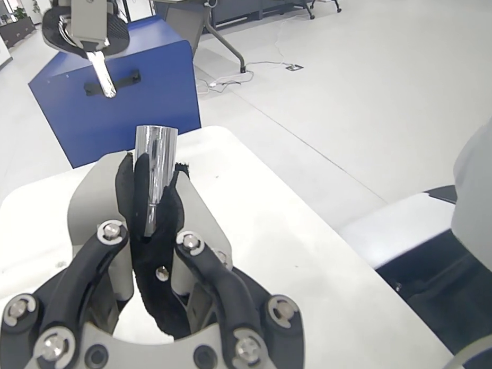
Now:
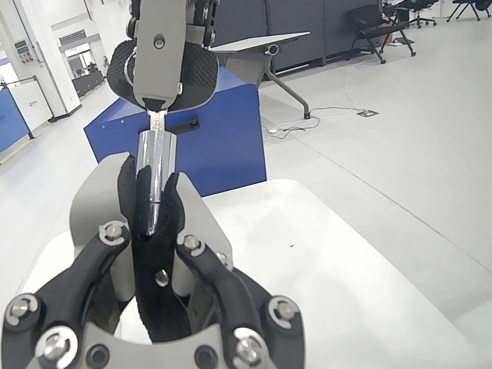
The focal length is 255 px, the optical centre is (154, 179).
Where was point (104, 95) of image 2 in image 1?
[36, 45]
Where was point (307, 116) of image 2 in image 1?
[242, 70]
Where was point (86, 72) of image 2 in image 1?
[13, 19]
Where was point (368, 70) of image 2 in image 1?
[298, 25]
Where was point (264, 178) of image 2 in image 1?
[199, 126]
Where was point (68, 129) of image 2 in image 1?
[0, 86]
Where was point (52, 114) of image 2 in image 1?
out of view
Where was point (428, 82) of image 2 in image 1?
[347, 38]
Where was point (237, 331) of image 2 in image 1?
on the gripper
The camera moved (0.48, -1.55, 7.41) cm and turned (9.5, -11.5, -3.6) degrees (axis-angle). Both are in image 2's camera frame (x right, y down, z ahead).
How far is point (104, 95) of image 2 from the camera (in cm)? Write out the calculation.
Match in image 1: (36, 45)
Lens distortion: small
With the camera's turn undone = (36, 45) rotated by (-9.5, 11.5, 3.6) degrees = (105, 97)
Parallax in y = 97 − 95 = 2 px, too small to triangulate
Depth ≈ 679.8 cm
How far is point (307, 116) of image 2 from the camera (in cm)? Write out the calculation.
Match in image 1: (242, 70)
Lens distortion: small
With the camera's turn undone = (242, 70) rotated by (-9.5, 11.5, 3.6) degrees = (303, 117)
Parallax in x = 303 − 307 = -4 px, too small to triangulate
Depth ≈ 228.1 cm
